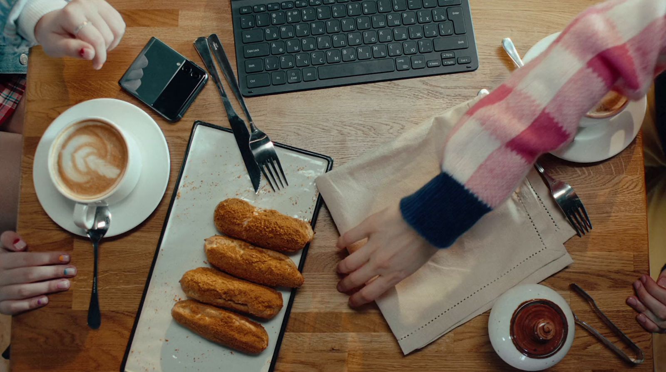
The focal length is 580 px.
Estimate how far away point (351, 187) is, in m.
0.68
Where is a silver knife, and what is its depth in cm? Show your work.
Pixel: (231, 115)
Endpoints: (199, 38), (258, 191)
Apparent span = sqrt((258 - 199)**2 + (191 - 38)**2) = 164 px
True span ~ 19.7 cm
Distance from the camera = focal length * true span / apparent span = 580 * 19.7 / 164 = 69.7 cm
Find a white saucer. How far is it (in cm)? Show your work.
Pixel: (148, 168)
Endpoints: (39, 200), (165, 139)
Apparent span = sqrt((165 - 39)**2 + (200 - 139)**2) = 140 px
True span ~ 16.3 cm
Distance from the camera = focal length * true span / apparent span = 580 * 16.3 / 140 = 67.5 cm
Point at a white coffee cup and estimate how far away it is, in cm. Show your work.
Pixel: (106, 195)
Endpoints: (92, 226), (93, 116)
Apparent span = sqrt((93 - 92)**2 + (226 - 116)**2) = 110 px
True span ~ 12.2 cm
Distance from the camera = focal length * true span / apparent span = 580 * 12.2 / 110 = 64.3 cm
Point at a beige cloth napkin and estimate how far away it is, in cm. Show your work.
Pixel: (470, 256)
Endpoints: (340, 166), (540, 280)
Apparent span = sqrt((540 - 340)**2 + (280 - 166)**2) = 230 px
True span ~ 27.0 cm
Distance from the camera = focal length * true span / apparent span = 580 * 27.0 / 230 = 68.1 cm
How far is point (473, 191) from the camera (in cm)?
61.0
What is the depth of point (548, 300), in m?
0.62
